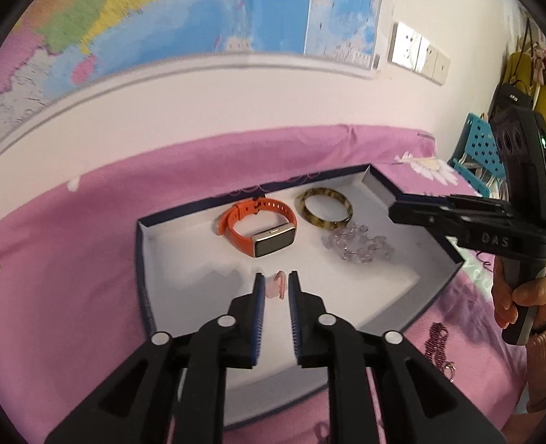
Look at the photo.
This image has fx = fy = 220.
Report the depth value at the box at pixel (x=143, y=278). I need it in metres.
0.148 m
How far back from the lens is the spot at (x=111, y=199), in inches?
8.9 in
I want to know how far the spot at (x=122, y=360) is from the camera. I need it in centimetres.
11.6 cm
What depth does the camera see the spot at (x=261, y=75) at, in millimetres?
234 mm
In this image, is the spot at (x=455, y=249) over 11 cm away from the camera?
yes
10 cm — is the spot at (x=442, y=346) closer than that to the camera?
no
